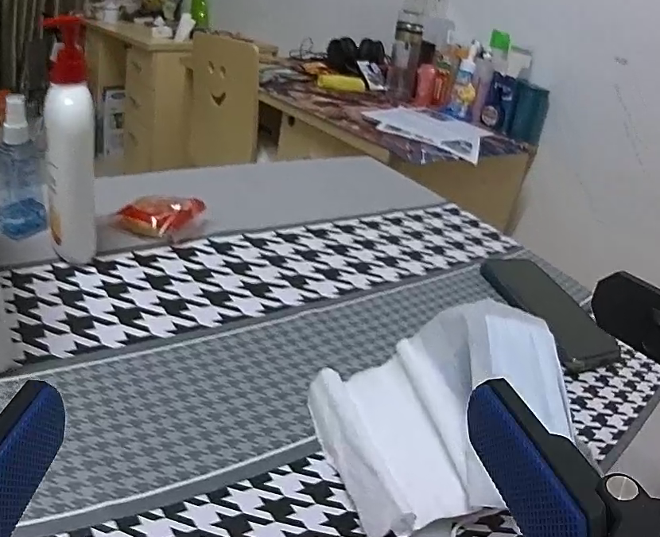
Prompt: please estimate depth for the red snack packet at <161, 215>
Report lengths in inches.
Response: 16.6 in

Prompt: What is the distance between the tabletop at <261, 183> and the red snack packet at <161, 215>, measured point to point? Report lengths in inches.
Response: 7.2 in

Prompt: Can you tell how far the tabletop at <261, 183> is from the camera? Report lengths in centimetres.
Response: 58.1 cm

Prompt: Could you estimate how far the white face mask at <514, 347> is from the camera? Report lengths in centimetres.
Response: 25.0 cm

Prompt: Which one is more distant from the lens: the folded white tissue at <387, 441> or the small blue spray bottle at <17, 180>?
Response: the small blue spray bottle

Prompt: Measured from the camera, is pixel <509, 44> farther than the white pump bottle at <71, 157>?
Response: yes

